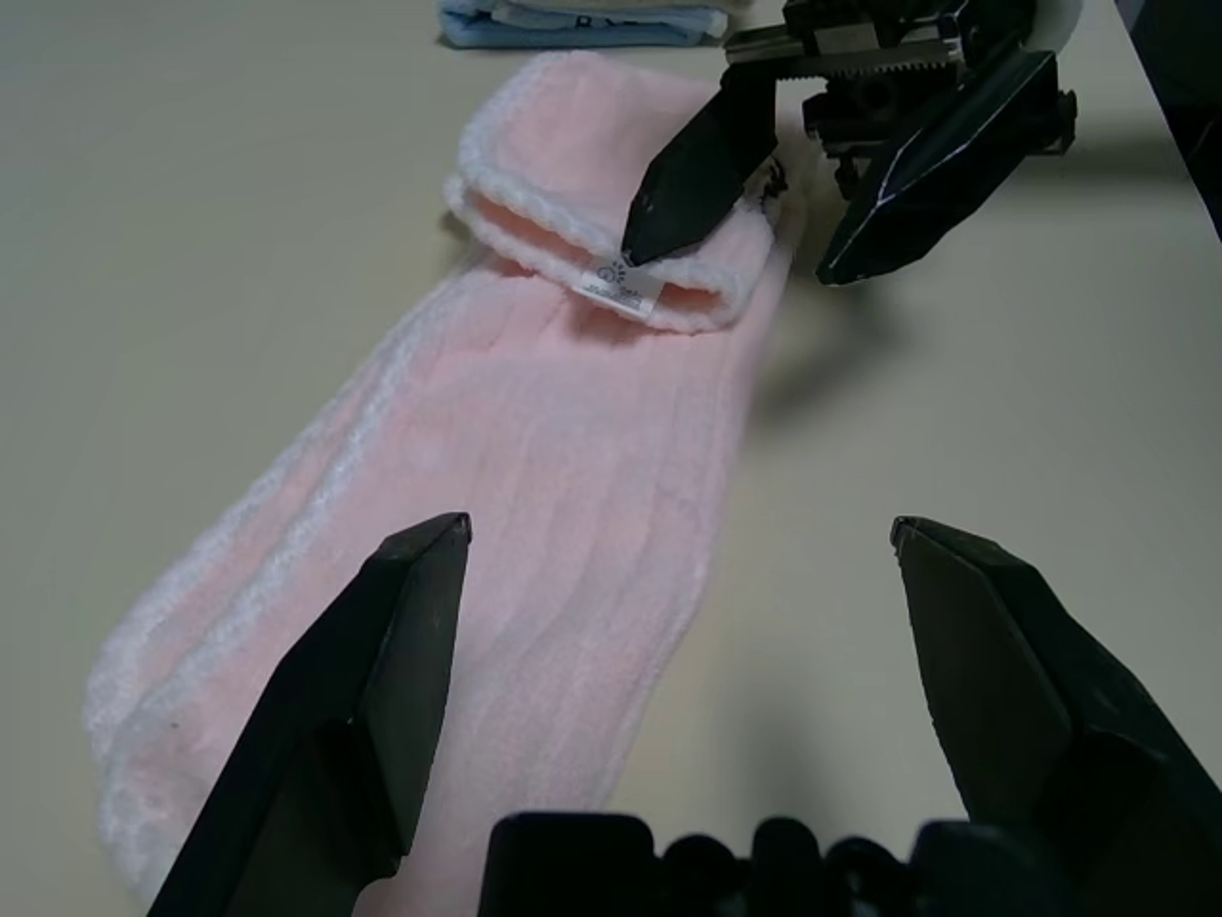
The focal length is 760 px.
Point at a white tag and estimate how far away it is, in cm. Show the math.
Position in the image: (625, 287)
Edges: (586, 270), (655, 302)
Size in pixels = sqrt((655 - 586)**2 + (302 - 270)**2) = 76 px
True size ~ 2.6 cm
Depth = focal length * true size / size in pixels = 760 * 2.6 / 76 = 26.0 cm
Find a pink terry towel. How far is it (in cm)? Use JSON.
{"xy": [520, 405], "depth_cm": 22.9}
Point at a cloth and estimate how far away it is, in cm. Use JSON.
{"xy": [464, 33], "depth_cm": 47.0}
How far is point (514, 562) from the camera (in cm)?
19.6
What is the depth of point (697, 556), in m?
0.202
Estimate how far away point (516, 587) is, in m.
0.192
